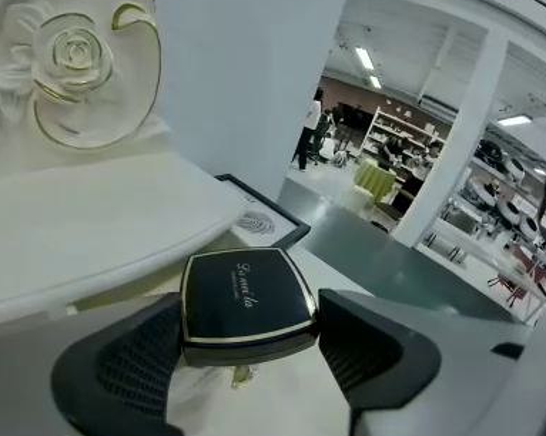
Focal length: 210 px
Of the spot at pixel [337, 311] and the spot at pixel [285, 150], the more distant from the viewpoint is the spot at pixel [285, 150].
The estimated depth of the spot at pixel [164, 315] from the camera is 8.7 cm.
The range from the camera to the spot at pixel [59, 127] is 11.2 cm.
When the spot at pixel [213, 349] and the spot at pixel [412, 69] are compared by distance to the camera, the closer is the spot at pixel [213, 349].
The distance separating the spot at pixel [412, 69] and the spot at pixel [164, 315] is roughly 456.2 cm.
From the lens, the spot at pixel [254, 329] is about 9.9 cm away.
